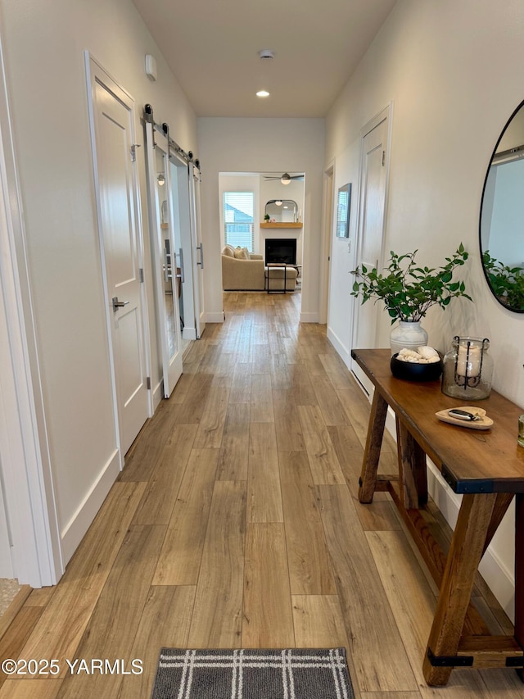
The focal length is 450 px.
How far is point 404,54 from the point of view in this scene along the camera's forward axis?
2631mm

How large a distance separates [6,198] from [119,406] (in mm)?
1340

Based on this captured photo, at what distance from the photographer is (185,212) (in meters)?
5.06

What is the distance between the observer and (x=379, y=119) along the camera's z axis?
315 centimetres

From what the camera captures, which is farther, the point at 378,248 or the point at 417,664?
the point at 378,248

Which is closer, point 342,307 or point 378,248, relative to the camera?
point 378,248

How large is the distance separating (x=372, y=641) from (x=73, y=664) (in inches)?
37.5

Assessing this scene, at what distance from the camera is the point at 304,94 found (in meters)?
4.67

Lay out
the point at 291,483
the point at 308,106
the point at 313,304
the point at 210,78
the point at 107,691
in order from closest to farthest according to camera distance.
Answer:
1. the point at 107,691
2. the point at 291,483
3. the point at 210,78
4. the point at 308,106
5. the point at 313,304

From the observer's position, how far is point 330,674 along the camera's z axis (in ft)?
4.46

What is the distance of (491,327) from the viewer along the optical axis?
1686 millimetres

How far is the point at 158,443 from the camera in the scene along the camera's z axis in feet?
9.29

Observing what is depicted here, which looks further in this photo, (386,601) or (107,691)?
(386,601)

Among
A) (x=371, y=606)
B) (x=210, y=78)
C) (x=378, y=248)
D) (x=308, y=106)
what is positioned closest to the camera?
(x=371, y=606)

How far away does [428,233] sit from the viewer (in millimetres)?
2301

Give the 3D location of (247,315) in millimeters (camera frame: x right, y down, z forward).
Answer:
(-223, -523, 6949)

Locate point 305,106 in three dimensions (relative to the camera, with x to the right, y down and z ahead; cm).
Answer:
(50, -280, 513)

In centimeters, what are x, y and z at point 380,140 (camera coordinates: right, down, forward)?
(84, -149, 318)

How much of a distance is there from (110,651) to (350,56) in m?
4.14

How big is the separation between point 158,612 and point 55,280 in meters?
1.27

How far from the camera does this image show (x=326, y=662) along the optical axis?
139 centimetres

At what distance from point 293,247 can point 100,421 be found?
9862mm

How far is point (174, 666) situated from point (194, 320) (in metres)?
4.30
